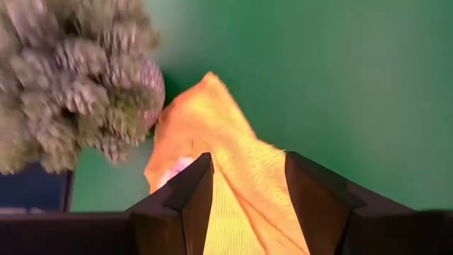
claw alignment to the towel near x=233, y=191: left by 0.004 m and down by 0.053 m
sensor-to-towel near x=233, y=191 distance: 0.177 m
